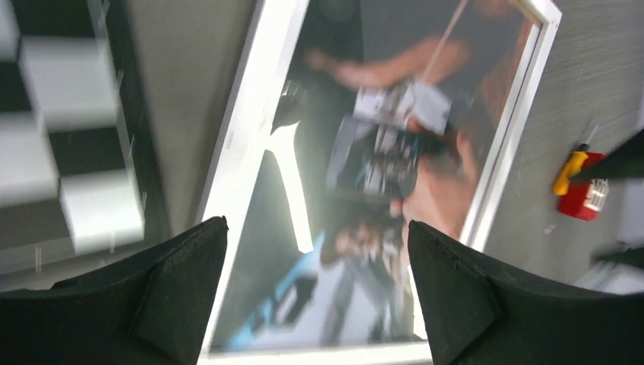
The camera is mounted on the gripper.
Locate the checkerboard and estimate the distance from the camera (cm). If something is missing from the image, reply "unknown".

(68, 91), 16.8 centimeters

